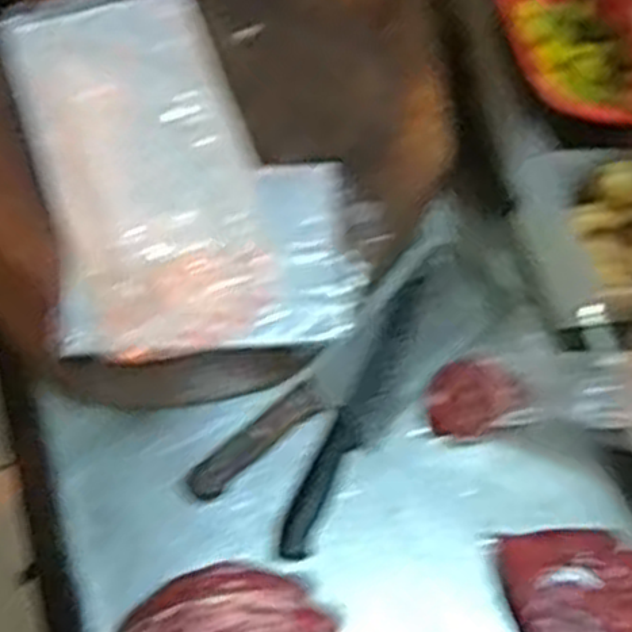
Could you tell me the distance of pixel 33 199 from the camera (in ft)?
2.500

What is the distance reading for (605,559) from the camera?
737mm

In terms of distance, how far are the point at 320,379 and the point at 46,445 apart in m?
0.226

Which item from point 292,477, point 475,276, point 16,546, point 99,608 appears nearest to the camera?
point 99,608

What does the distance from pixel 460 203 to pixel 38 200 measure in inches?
14.14

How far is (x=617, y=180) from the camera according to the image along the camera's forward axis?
31.29 inches

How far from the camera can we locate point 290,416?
0.800 m

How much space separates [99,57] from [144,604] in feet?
1.409

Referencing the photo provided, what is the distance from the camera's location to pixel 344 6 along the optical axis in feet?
2.888

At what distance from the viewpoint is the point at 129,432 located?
791 millimetres

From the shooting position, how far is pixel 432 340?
0.851m

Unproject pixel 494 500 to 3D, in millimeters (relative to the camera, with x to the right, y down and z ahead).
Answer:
(143, 148, 797)

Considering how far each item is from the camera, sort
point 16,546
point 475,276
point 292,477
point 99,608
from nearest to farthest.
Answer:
1. point 99,608
2. point 292,477
3. point 475,276
4. point 16,546

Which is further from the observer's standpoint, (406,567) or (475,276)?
(475,276)

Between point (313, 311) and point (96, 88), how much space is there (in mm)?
252

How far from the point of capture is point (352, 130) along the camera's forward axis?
32.34 inches

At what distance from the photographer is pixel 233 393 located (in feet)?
2.654

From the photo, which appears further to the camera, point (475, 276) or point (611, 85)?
point (475, 276)

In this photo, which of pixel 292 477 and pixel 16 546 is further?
pixel 16 546

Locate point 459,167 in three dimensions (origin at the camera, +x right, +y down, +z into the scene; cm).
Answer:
(12.2, -12.6, 88.2)

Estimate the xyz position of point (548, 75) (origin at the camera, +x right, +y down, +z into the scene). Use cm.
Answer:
(17.5, -18.0, 78.7)

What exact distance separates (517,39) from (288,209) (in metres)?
0.221

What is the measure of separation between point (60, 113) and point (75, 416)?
23.6 centimetres
